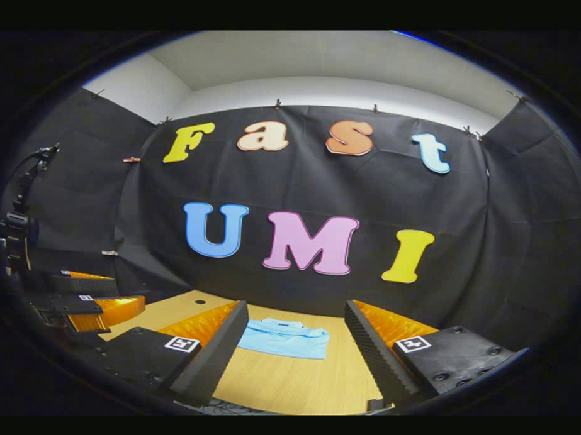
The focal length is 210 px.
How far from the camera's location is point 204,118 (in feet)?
3.025

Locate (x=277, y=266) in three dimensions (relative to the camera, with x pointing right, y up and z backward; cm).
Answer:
(-5.7, -23.9, -83.5)

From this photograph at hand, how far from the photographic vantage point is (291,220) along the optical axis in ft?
2.700

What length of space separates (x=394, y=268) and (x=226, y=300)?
2.692ft

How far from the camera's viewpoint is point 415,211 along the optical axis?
2.464 feet

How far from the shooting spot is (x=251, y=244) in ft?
2.821

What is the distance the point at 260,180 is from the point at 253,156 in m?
0.133

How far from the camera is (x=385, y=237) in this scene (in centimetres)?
77.2

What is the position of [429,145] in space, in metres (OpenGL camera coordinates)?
(0.670, 0.407, -0.750)

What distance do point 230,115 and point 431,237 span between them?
1213 millimetres

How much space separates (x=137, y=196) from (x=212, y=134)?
53.9 centimetres

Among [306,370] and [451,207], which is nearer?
[306,370]

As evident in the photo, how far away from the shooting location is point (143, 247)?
32.91 inches

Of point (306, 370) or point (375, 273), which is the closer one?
point (306, 370)

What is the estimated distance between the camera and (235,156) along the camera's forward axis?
884mm

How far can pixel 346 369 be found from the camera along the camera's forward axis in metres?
0.466

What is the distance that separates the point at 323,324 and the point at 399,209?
2.201 ft

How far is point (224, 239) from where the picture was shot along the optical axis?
0.879 meters

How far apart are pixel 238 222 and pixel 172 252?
401 mm

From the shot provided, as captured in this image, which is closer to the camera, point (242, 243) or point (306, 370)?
point (306, 370)

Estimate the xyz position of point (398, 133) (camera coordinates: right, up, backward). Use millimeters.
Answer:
(504, 456, -774)
